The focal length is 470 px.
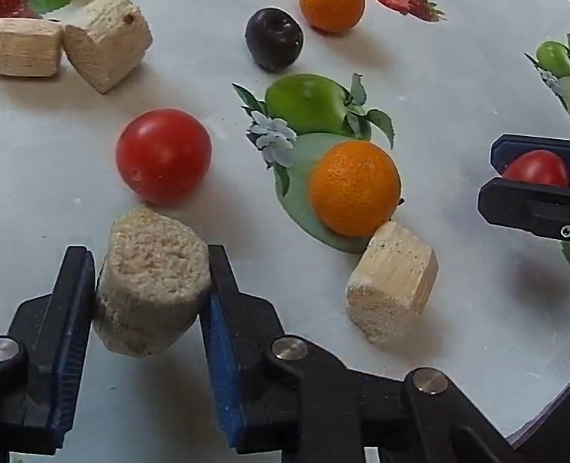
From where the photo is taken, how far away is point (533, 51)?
334 millimetres

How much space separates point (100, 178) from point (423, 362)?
0.138 m

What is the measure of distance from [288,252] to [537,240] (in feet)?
0.480

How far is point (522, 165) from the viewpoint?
182 millimetres

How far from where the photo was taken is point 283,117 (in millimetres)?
199

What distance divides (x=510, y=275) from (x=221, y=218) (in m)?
0.141

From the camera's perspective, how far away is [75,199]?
5.81 inches

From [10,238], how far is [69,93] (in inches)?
2.64

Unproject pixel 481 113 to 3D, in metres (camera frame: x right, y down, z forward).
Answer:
(0.121, -0.062, 0.259)

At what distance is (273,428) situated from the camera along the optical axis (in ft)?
0.254

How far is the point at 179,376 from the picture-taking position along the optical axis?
136mm

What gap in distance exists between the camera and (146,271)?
0.324 feet

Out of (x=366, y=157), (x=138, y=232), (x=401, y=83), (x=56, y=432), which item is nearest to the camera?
(x=56, y=432)

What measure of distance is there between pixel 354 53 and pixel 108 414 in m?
0.208

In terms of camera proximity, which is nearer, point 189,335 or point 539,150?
point 189,335

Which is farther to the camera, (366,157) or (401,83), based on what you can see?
(401,83)

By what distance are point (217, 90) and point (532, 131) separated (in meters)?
0.210

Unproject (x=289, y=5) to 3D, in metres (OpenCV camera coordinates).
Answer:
(0.007, -0.124, 0.243)

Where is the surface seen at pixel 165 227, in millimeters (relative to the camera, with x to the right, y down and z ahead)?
(-28, -1, 108)

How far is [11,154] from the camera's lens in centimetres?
14.4

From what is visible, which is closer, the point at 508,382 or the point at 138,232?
the point at 138,232

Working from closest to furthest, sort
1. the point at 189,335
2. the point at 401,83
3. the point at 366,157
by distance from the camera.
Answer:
1. the point at 189,335
2. the point at 366,157
3. the point at 401,83

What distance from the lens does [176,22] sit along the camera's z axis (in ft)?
0.674
